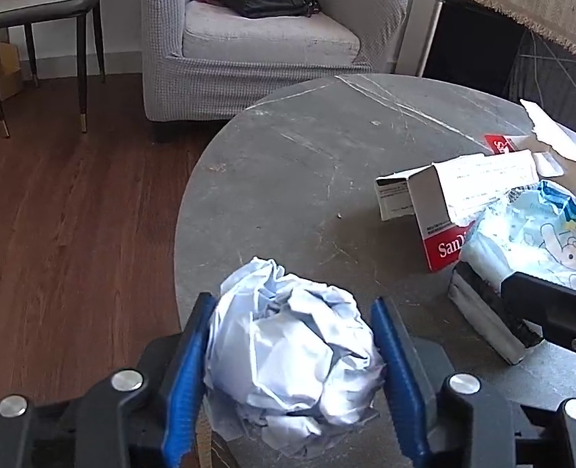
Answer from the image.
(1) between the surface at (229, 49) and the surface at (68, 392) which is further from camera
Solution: The surface at (229, 49)
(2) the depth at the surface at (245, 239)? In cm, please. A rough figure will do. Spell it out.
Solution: Twenty centimetres
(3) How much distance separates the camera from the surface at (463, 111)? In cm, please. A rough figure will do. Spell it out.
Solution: Thirty-six centimetres
